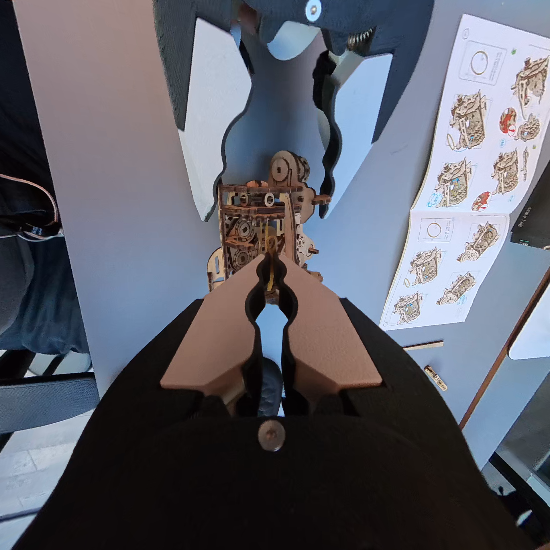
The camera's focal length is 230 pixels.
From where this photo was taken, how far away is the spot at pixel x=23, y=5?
Looks like 5.1 in.
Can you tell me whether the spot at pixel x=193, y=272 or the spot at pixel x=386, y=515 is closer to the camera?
It looks like the spot at pixel x=386, y=515 is nearer.
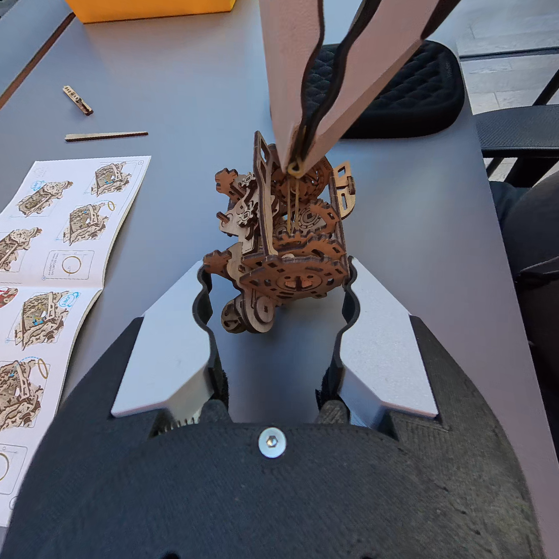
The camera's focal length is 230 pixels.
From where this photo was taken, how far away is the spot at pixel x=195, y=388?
Looks like 2.7 in.
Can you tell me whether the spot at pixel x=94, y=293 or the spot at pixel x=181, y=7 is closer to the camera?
It looks like the spot at pixel x=94, y=293 is nearer.
